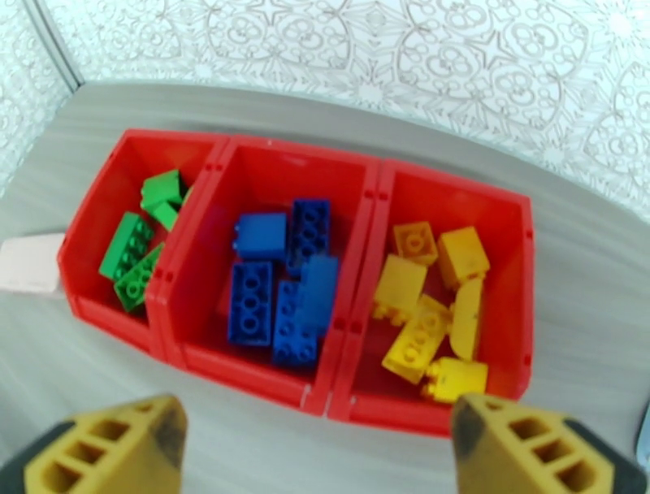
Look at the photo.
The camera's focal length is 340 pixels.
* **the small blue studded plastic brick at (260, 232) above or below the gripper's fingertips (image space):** above
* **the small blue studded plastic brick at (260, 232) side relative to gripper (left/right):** left
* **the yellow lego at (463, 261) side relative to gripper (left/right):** right
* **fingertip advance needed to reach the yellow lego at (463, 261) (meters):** 0.159
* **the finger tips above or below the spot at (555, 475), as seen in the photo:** above
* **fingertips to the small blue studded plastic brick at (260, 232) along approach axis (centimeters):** 18.3
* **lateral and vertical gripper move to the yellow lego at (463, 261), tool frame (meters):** 0.108 right, then 0.037 down
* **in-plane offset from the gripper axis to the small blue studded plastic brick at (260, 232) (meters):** 0.050 left, then 0.025 down
